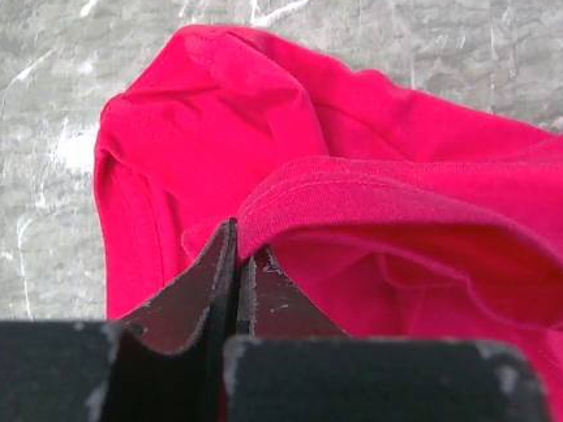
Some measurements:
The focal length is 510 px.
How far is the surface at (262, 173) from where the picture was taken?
I'd estimate 223 mm.
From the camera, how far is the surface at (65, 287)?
Approximately 240 mm.
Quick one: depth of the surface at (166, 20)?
Close to 237 mm.
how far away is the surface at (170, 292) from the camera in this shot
I'd estimate 95 mm.
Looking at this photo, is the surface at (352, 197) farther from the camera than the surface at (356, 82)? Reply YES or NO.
NO
